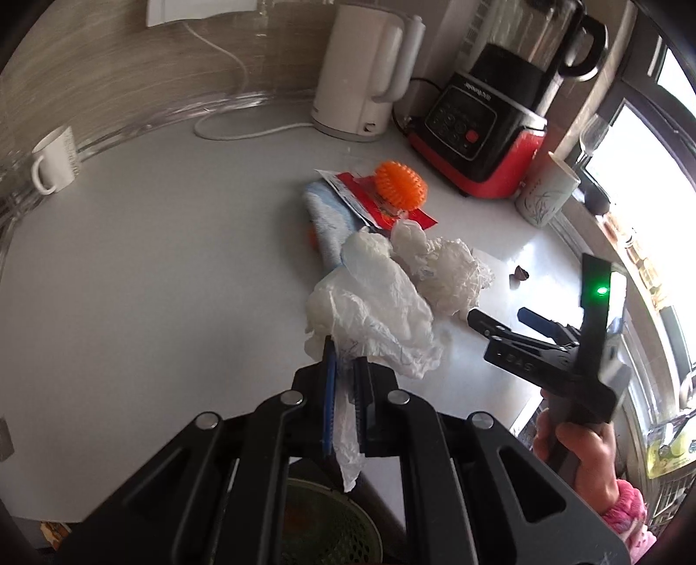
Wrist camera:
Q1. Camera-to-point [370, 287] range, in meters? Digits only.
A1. 0.144

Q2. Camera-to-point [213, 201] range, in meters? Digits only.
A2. 0.284

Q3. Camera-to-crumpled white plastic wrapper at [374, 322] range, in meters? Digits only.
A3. 0.135

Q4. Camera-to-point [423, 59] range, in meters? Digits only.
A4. 0.368

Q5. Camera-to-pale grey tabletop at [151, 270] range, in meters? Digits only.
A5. 0.218

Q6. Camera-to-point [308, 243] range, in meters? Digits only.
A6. 0.279

